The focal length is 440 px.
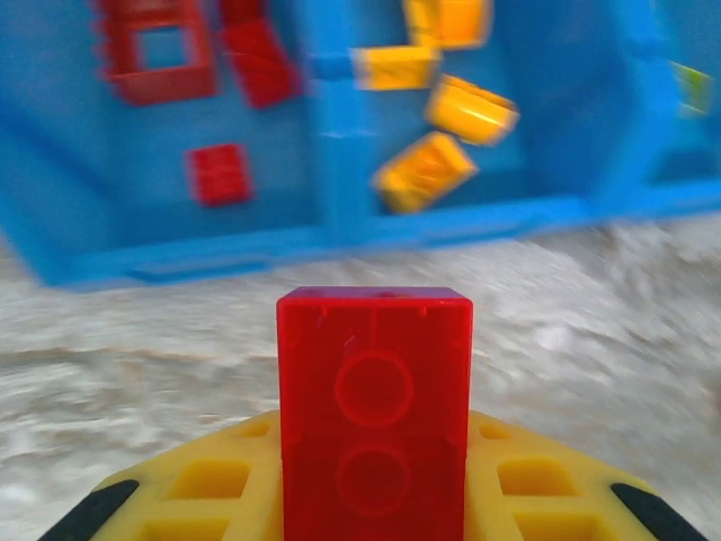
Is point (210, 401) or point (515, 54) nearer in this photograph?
point (210, 401)

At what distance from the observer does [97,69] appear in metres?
0.274

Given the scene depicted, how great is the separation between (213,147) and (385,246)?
12.3 cm

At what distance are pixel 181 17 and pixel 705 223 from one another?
1.304 feet

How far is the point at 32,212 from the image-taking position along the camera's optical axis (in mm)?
202

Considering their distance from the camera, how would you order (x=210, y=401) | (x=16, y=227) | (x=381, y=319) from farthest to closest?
(x=210, y=401)
(x=16, y=227)
(x=381, y=319)

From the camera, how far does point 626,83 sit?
21.0cm

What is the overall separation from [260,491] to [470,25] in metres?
0.316

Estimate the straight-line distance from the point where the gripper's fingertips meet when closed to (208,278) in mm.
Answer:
186

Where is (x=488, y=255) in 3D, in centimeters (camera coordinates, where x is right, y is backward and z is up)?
(8.3, -30.0, 1.1)

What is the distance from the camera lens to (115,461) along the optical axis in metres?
0.250

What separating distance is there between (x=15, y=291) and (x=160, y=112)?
0.462 ft

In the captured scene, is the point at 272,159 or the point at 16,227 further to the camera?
the point at 272,159

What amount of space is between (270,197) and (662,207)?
23.9cm

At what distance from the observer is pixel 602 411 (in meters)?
0.289

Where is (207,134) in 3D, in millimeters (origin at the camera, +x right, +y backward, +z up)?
(-104, -289, 90)

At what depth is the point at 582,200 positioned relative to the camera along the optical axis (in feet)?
0.822

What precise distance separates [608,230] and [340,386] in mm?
312

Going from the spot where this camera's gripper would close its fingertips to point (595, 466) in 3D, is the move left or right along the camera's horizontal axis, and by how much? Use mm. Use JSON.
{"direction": "right", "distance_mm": 34}

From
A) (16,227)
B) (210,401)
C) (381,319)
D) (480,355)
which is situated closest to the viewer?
(381,319)

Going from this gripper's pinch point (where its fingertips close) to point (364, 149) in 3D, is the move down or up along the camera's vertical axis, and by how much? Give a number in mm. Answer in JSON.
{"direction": "up", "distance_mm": 87}

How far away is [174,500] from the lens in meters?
0.058

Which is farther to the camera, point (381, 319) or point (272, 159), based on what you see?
point (272, 159)

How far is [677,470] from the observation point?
28.7cm

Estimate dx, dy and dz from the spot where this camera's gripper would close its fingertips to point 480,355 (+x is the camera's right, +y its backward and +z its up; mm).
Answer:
(73, -194, -20)

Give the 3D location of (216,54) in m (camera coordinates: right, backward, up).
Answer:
(-0.101, -0.296, 0.146)

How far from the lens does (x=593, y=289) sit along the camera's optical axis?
30.5cm
